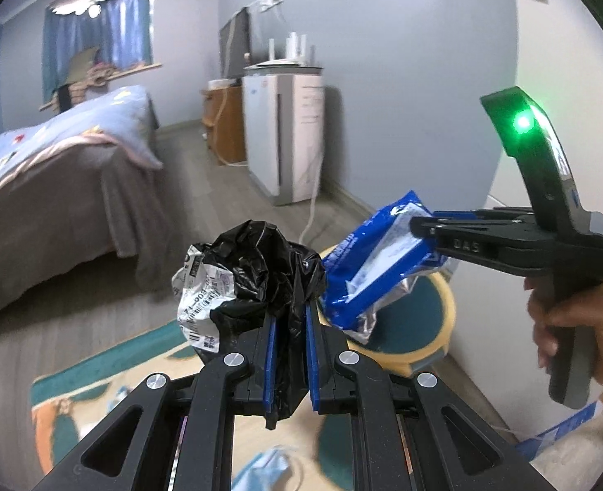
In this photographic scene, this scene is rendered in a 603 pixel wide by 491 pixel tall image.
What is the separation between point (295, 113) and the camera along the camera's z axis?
88.3 centimetres

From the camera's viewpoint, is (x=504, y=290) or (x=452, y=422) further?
(x=504, y=290)

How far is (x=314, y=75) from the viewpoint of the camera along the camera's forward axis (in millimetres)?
822

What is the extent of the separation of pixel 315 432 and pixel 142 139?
0.912 m

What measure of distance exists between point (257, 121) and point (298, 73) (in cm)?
28.1

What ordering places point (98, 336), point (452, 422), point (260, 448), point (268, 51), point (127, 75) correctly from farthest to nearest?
point (127, 75)
point (268, 51)
point (98, 336)
point (260, 448)
point (452, 422)

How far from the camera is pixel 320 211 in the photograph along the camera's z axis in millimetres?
1073

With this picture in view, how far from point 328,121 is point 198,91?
2350 millimetres

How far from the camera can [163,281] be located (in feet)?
2.386

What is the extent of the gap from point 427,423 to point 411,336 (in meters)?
0.324

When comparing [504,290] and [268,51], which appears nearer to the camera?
[504,290]

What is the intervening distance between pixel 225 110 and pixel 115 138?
0.928m

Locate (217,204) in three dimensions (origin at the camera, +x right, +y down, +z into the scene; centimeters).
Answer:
(-38.6, -19.1, 111.8)

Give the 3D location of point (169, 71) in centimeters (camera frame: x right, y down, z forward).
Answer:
(-148.5, -199.7, 212.2)

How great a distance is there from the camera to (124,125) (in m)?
0.565

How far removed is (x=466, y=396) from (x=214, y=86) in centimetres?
179.3

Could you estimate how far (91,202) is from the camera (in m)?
0.507

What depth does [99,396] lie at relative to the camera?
0.231 meters

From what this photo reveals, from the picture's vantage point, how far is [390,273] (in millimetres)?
211

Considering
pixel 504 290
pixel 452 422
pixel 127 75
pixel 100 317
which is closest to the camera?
pixel 452 422

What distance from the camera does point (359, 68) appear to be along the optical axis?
73.6 cm

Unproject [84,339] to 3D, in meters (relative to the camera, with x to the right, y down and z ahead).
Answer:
(-0.646, 0.282, 0.511)

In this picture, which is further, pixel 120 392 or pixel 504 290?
pixel 504 290
